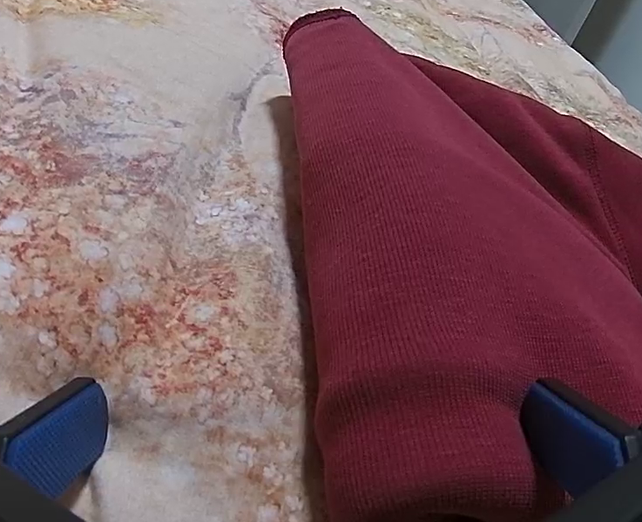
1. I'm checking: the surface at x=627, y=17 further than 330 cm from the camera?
No
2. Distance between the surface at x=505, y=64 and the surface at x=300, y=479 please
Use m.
Close to 0.610 m.
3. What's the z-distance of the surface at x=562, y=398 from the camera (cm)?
The surface at x=562, y=398 sits about 12.1 cm away.
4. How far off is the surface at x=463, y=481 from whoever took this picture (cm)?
Roughly 11.7 cm from the viewpoint.
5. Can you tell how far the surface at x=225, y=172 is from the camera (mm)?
Estimated at 231 mm.
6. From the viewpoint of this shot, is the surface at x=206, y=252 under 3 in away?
No
